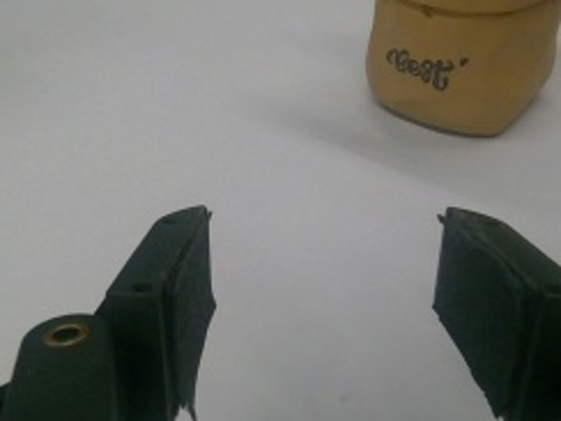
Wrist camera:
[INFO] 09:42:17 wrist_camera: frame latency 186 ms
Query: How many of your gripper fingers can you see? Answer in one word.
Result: Two
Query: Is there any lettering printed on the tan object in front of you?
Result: Yes, the tan object has dark lettering printed on it.
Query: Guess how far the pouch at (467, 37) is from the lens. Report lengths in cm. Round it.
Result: 19
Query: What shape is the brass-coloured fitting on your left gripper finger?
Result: A round ring
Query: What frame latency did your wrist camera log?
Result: 186 ms
